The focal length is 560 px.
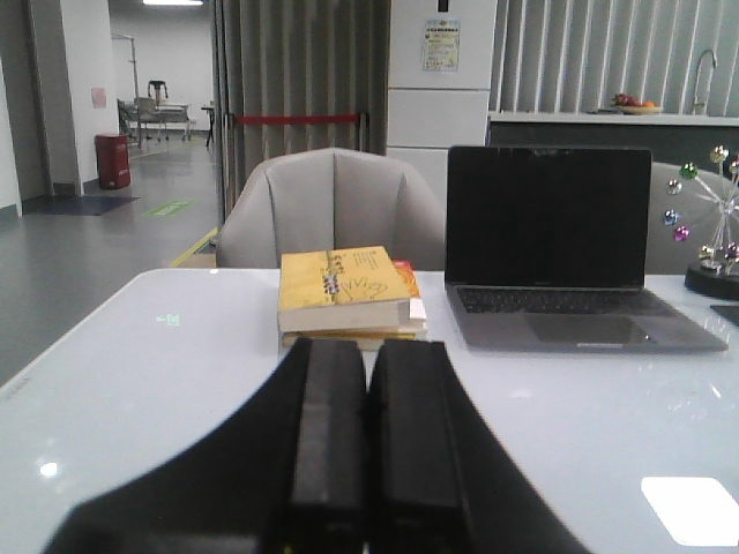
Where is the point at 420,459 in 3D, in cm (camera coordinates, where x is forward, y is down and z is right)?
(7.9, 2.9, 0.7)

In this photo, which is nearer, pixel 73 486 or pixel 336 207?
pixel 73 486

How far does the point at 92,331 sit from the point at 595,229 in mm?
696

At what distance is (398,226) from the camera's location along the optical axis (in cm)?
118.9

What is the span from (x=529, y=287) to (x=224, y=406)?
1.618ft

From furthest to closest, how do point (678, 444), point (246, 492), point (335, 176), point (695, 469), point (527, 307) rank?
point (335, 176) → point (527, 307) → point (678, 444) → point (695, 469) → point (246, 492)

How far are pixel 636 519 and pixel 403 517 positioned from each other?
0.40m

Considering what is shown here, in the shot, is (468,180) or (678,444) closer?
(678,444)

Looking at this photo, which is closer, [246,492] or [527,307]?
[246,492]

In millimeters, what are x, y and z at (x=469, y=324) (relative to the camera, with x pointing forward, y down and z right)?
(699, 91, 122)

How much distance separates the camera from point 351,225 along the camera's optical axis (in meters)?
1.22

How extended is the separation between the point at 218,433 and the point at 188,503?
0.02 metres

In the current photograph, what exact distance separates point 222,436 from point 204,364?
559 mm

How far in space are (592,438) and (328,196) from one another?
832 mm

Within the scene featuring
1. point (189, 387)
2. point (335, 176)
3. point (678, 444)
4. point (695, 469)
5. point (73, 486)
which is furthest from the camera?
point (335, 176)

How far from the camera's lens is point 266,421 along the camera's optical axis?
0.09 meters

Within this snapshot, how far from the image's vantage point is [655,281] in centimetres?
91.5

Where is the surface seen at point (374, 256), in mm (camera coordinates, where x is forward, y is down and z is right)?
(759, 7, 6)

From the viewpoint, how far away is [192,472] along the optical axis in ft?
0.24

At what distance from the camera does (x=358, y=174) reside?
1214 millimetres

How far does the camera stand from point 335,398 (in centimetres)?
9.6

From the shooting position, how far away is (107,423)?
501 mm

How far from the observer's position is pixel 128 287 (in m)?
0.83
